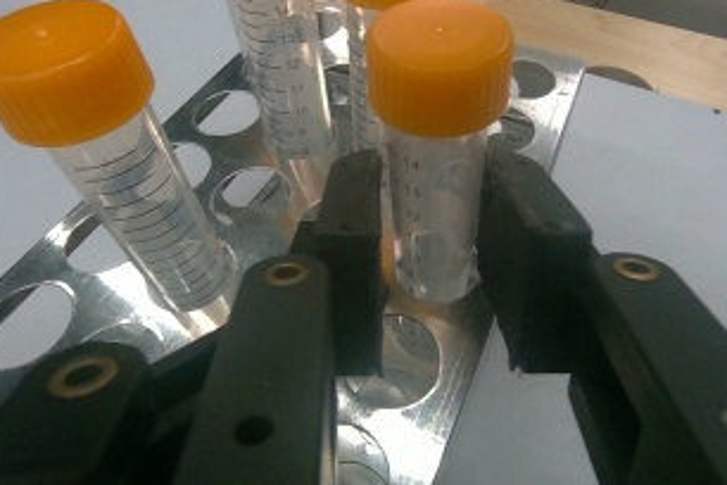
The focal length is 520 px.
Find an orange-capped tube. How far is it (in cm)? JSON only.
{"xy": [55, 70], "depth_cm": 6.5}
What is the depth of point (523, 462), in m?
0.154
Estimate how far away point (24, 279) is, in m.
0.111
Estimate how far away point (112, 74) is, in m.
0.069
